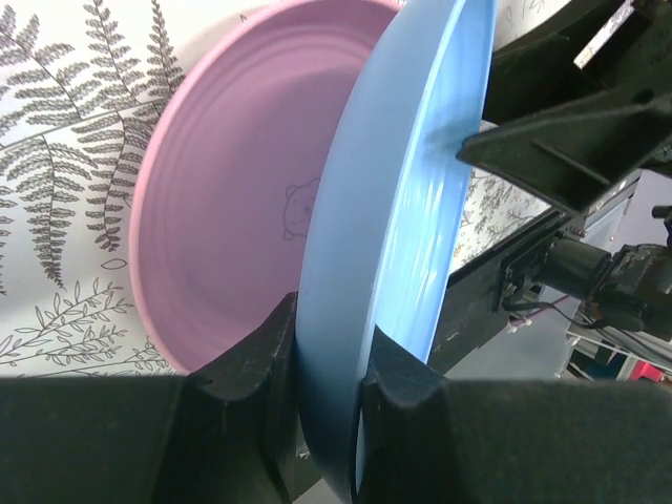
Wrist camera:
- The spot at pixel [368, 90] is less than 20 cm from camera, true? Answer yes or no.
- Yes.
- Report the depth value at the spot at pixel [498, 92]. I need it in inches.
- About 9.7 in.
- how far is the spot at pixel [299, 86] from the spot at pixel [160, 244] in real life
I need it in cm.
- That's roughly 9.3 cm.
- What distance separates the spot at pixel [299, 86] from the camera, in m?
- The spot at pixel [299, 86] sits about 0.186 m away.
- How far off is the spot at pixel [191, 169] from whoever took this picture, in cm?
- Maybe 16.8 cm.
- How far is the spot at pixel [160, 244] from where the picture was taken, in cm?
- About 17.0 cm.
